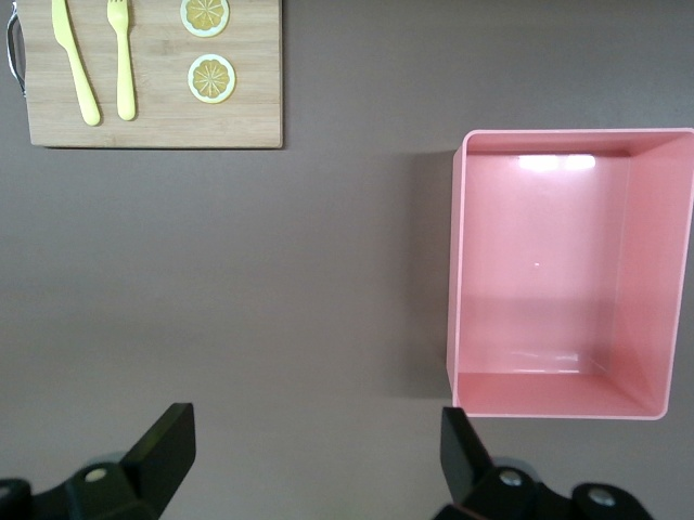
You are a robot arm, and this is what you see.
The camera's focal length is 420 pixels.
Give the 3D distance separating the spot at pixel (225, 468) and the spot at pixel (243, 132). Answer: approx. 480 millimeters
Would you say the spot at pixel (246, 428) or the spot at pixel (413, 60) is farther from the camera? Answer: the spot at pixel (246, 428)
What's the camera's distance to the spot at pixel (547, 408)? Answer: approx. 484 millimeters
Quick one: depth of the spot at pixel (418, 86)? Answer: approx. 519 millimeters
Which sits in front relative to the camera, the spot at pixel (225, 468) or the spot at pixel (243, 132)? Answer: the spot at pixel (243, 132)
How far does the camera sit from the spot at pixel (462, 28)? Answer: approx. 506 millimeters
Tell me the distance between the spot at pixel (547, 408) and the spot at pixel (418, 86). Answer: approx. 417 millimeters
